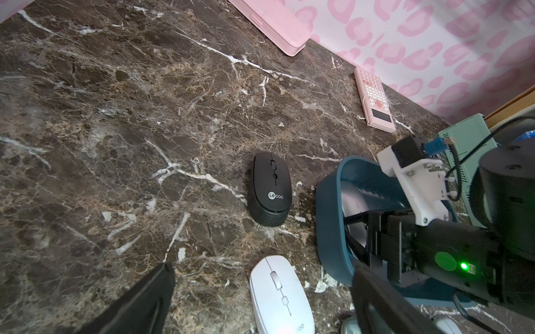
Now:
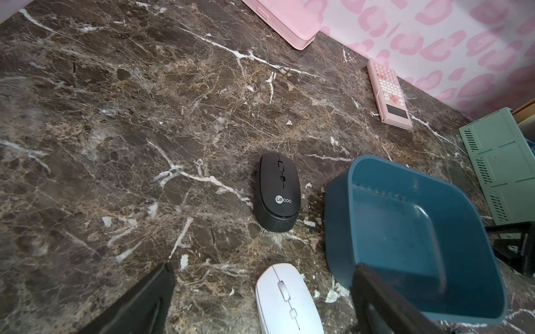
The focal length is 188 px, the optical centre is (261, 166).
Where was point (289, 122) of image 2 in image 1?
[281, 124]
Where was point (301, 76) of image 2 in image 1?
[292, 81]
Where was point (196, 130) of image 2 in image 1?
[192, 130]
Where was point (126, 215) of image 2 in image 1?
[126, 210]
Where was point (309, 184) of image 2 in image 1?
[300, 183]
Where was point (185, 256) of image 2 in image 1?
[183, 249]
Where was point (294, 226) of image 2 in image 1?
[286, 222]
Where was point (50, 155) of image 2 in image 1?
[51, 152]
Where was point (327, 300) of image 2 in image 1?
[316, 290]
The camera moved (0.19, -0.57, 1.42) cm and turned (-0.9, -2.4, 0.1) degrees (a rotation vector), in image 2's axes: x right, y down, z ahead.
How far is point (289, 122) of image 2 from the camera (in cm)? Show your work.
Same point in image 1: (281, 124)
Lens distortion: small
With the camera's turn undone = (281, 124) rotated by (0.9, 2.4, -0.1) degrees = (289, 121)
Shift in y = 121 - 122 = -1 px, too small to triangulate
Depth: about 30.7 cm
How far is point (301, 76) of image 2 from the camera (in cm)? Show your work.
Same point in image 1: (292, 81)
Lens distortion: small, but non-square pixels can throw off triangulation
Depth: about 35.9 cm
